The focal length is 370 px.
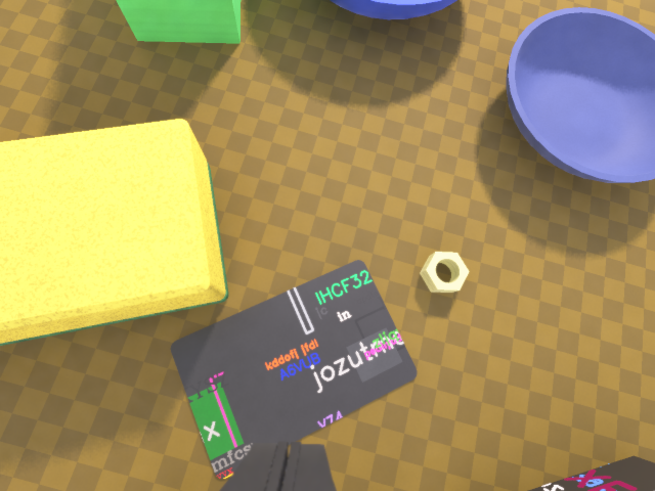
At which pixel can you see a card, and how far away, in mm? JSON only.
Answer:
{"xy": [291, 364], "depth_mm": 147}

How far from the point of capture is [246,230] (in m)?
0.160

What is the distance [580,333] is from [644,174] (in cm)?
7.3

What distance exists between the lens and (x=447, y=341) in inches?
6.12

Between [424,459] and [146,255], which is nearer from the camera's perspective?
[146,255]

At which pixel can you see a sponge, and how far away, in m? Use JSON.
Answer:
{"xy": [105, 229], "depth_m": 0.118}

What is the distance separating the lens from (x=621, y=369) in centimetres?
15.9

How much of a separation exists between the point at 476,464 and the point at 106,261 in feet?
0.504

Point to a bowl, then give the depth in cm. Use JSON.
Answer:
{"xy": [586, 93], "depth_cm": 18.8}

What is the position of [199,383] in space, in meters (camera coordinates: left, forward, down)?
(0.050, 0.143, 0.053)

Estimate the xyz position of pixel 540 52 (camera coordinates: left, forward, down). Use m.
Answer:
(-0.107, 0.185, -0.097)

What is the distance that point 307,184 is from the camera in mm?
168

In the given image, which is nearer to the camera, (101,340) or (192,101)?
(101,340)

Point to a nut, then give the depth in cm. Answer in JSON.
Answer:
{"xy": [453, 267], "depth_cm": 15.9}

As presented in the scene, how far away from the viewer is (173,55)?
0.178 meters

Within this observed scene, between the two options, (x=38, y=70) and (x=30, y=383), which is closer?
(x=30, y=383)

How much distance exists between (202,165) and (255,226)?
33 millimetres

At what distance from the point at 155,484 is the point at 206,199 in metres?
0.105

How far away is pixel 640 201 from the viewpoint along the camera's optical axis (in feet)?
0.590

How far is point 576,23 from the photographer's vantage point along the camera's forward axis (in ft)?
0.592

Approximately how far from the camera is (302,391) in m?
0.145
